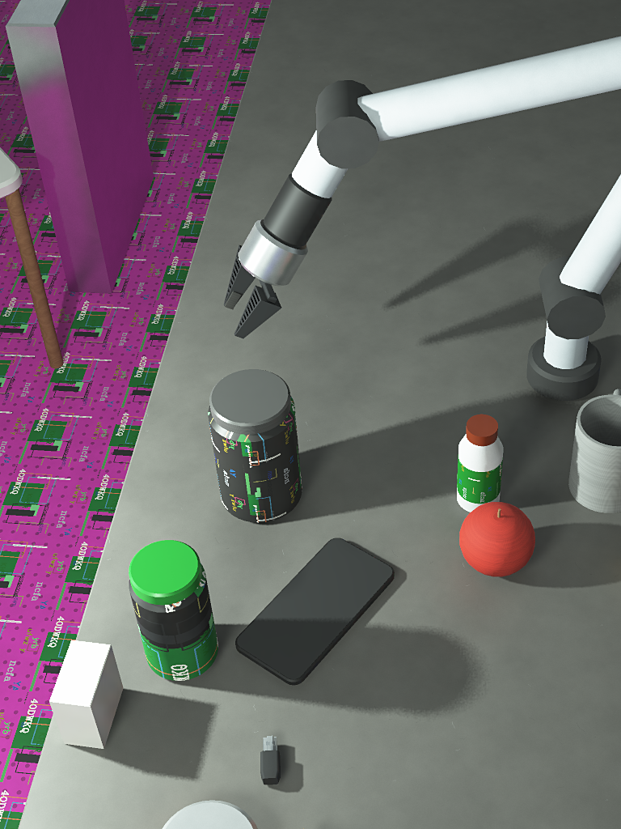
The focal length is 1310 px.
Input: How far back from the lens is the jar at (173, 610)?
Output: 1.11 meters
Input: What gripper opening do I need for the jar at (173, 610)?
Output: 0.06 meters
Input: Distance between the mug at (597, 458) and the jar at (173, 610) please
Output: 0.43 meters
